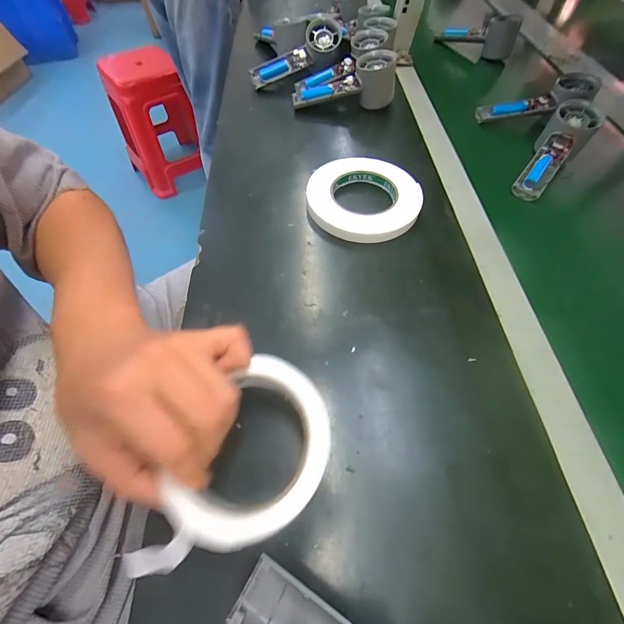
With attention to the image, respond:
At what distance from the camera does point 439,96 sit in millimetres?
690

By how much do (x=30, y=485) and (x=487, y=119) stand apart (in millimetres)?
696

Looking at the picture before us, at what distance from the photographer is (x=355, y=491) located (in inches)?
8.82

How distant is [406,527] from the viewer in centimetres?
21.4

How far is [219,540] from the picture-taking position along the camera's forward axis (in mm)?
165

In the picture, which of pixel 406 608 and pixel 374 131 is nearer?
pixel 406 608

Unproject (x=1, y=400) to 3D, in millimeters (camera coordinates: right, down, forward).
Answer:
(-260, 75, 255)

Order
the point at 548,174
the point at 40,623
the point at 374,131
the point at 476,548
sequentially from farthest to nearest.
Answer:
the point at 374,131, the point at 548,174, the point at 40,623, the point at 476,548

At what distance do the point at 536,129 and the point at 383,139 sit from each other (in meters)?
0.248

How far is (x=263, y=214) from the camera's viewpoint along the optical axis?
1.192ft

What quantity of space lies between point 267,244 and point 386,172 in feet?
0.585

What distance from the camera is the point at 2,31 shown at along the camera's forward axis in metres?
1.586

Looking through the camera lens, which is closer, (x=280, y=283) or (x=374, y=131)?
(x=280, y=283)

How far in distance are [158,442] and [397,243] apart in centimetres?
29.7

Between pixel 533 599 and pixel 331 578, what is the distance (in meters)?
0.127

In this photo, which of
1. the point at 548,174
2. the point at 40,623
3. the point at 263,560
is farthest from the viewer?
the point at 548,174

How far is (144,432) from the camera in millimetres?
156

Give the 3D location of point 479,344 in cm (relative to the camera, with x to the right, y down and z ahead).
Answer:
(15.3, 3.0, 27.7)

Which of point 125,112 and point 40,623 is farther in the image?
point 125,112

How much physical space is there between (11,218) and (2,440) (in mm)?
180

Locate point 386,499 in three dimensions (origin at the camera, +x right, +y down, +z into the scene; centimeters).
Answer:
(5.5, 13.7, 22.2)

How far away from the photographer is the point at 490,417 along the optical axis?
0.247 m

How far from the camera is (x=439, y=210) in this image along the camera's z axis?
36.4 centimetres
